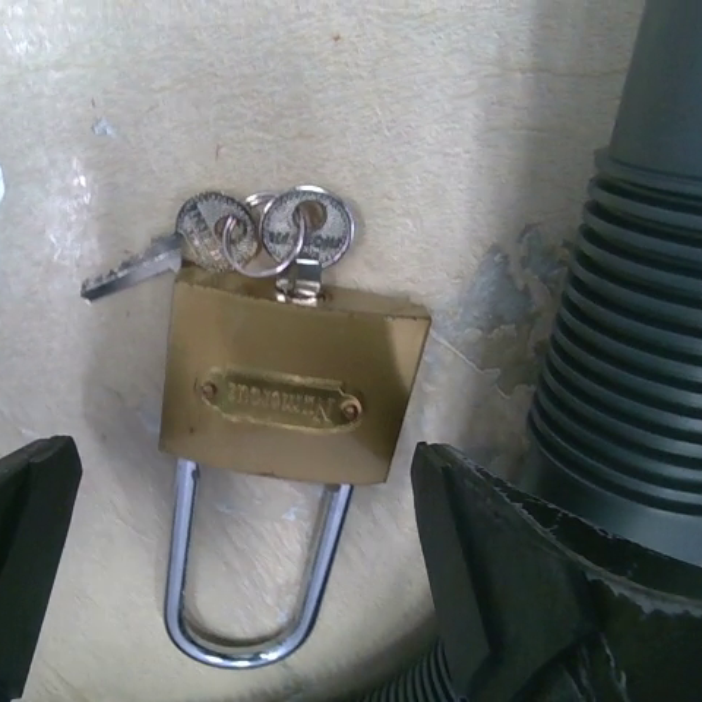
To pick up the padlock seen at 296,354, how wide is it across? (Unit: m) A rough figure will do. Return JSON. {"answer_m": 0.05}
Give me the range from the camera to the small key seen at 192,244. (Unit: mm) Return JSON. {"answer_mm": 145}
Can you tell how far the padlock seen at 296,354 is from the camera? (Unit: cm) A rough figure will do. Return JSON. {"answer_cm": 14}
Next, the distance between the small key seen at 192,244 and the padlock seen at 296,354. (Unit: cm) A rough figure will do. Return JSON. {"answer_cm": 3}
